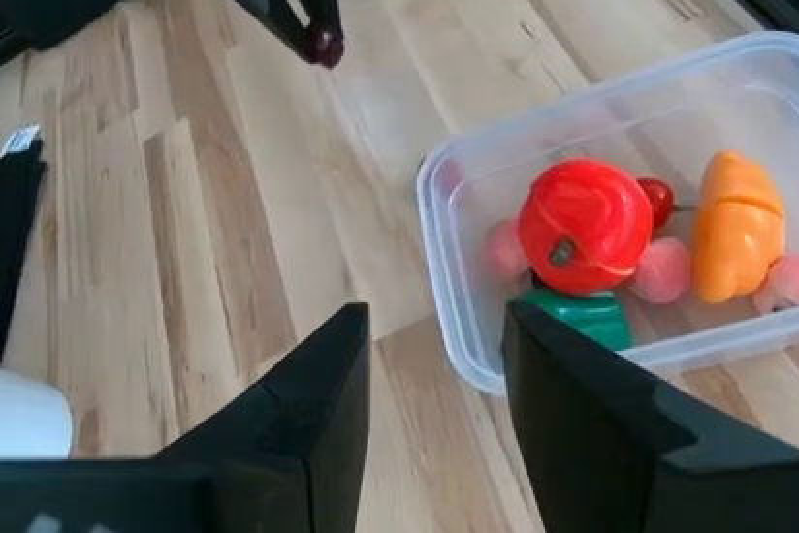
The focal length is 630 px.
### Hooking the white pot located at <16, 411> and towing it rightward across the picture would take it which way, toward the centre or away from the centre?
toward the centre

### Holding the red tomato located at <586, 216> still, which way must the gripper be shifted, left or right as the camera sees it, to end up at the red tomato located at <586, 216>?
right

